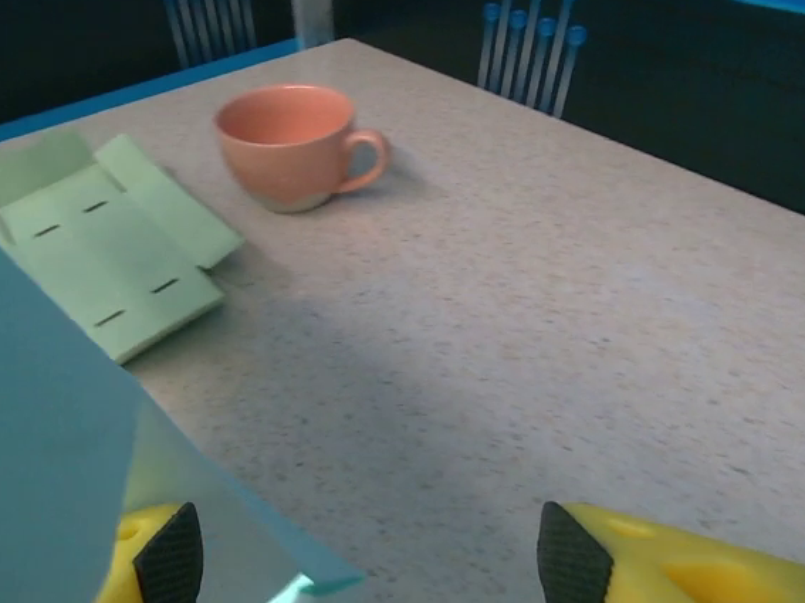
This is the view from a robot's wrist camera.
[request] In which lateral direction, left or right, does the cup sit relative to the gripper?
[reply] left
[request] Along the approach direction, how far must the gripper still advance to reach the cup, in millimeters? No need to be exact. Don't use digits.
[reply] three hundred sixty-seven millimetres
